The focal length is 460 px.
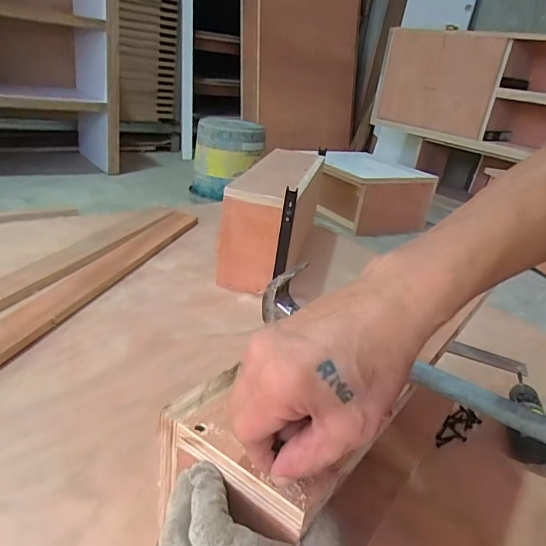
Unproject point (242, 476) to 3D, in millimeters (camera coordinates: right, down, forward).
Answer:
(-18, 123, 275)

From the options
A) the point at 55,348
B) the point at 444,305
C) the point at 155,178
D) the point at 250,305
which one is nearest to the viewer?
the point at 444,305

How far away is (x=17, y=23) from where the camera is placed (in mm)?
1831

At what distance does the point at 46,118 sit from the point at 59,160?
0.653ft

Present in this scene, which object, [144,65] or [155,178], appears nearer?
[155,178]

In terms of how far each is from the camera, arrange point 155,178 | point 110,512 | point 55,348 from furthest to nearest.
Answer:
1. point 155,178
2. point 55,348
3. point 110,512

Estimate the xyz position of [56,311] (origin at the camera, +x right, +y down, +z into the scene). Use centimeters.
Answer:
(-37.3, 6.7, 78.4)

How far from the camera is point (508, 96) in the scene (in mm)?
1779

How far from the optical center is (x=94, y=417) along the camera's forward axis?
2.003 feet

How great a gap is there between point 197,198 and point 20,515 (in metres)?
1.40

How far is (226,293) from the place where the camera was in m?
0.98

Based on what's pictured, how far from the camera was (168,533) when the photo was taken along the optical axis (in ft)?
0.84

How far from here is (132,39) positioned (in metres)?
2.17

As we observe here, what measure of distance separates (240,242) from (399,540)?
2.044 feet

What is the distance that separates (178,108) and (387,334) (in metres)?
2.52

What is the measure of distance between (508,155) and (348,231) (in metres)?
0.72

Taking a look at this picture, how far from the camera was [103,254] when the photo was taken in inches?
39.96

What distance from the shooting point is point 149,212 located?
1.27m

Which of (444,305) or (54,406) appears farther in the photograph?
(54,406)

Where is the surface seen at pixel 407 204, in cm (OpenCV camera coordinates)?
(50.7, -26.0, 172.4)

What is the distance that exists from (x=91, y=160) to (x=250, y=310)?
159.2cm

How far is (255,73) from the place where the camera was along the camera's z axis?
265.4 cm

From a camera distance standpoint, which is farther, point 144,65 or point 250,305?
point 144,65
